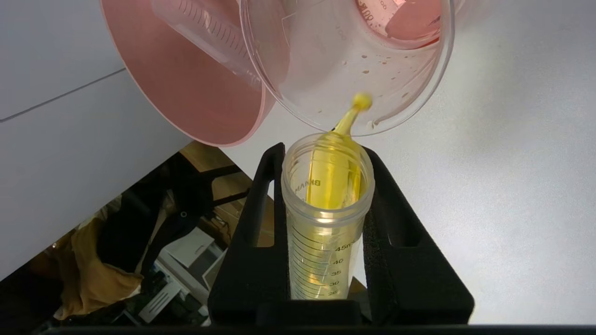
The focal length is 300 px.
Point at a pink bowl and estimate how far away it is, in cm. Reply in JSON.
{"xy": [203, 99], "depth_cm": 27.0}
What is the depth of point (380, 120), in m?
0.119
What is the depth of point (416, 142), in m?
0.234
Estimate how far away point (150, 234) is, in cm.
104.7
